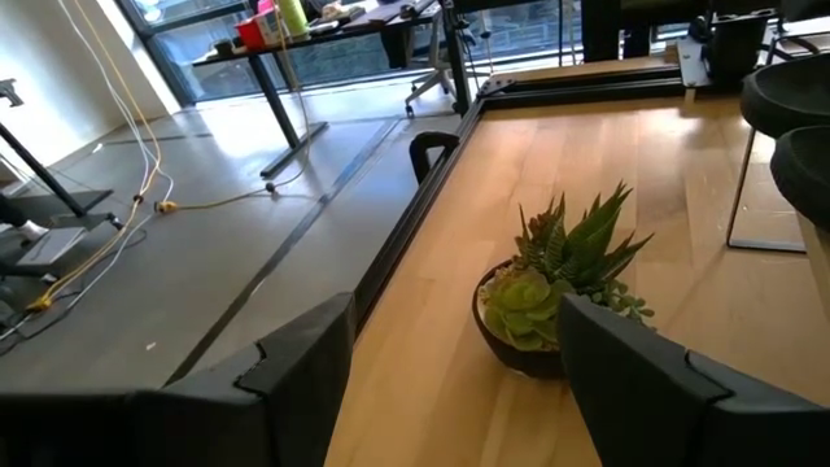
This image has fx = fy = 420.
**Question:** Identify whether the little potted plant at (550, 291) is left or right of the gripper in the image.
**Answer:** right

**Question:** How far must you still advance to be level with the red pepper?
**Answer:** I don't see a red pepper.

